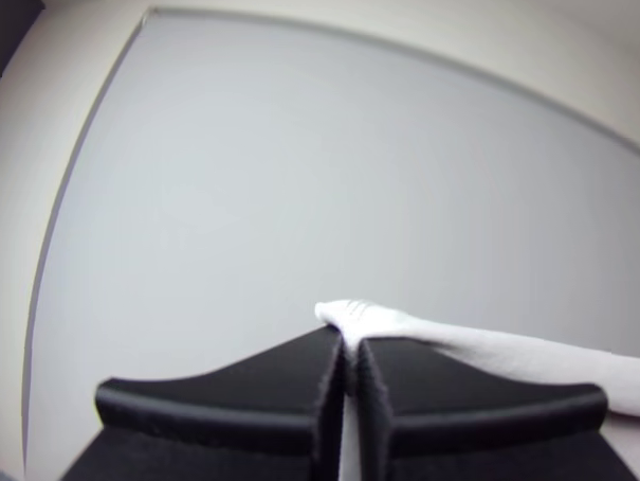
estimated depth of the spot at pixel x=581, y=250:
66.7 cm
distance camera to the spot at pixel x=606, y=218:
67.5 cm
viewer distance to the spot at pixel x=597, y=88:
71.4 cm
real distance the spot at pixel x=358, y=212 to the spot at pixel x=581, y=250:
51.5 cm
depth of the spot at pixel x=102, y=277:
68.4 cm
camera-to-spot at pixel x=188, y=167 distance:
71.5 cm
